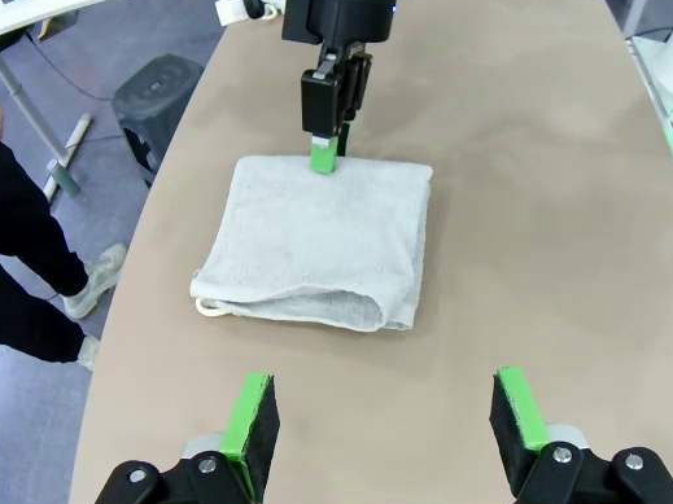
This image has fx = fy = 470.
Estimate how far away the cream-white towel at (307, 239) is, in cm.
45.1
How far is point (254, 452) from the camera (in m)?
0.108
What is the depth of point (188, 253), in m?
0.430
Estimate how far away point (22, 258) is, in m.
1.009
